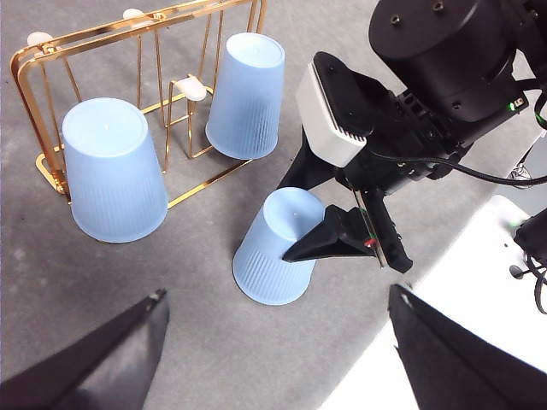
hand lateral shift for the white-tipped prong at (191,85) ... Left: 75mm
the white-tipped prong at (191,85) vert. offset from the tool axis, wrist cam ... Up: 51mm
finger alignment to the blue ribbed cup at (245,108) ... Left: 35mm, up: 27mm
fingers to the blue ribbed cup at (245,108) forward along the gripper's pointing direction ... 283mm
